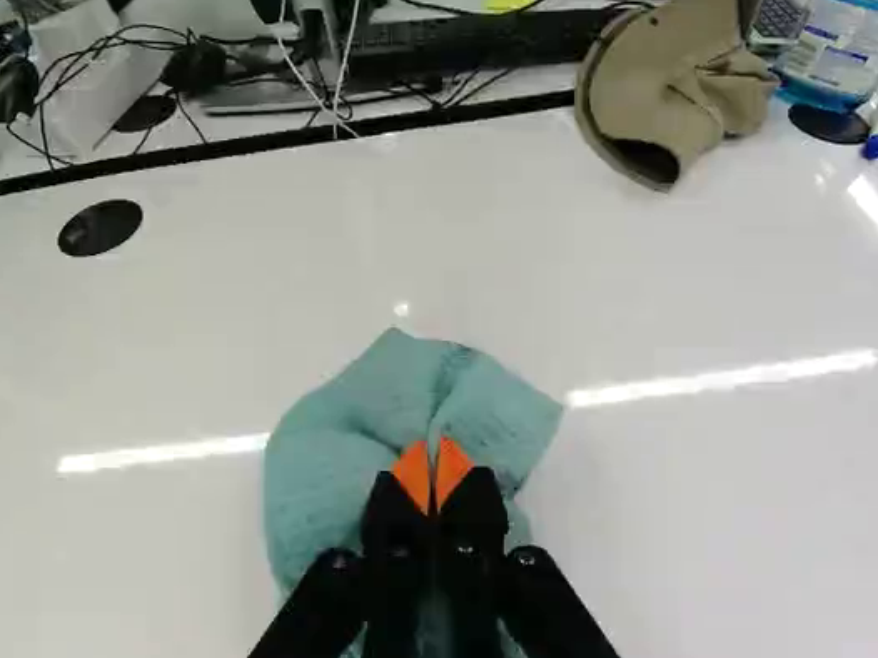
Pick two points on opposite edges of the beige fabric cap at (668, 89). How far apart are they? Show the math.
Physical span ~ 19.9 cm
Edges: (582, 133), (746, 50)
Span in pixels = sqrt((746 - 582)**2 + (133 - 50)**2) = 184 px
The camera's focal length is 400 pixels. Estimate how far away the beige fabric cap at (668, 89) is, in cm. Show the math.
Distance from the camera = focal length * physical span / span in pixels = 400 * 19.9 / 184 = 43.3 cm
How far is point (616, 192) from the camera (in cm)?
38.8
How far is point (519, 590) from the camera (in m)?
0.116
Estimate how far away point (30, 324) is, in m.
0.348
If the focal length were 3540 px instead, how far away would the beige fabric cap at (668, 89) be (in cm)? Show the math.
Distance from the camera = focal length * physical span / span in pixels = 3540 * 19.9 / 184 = 382.9 cm
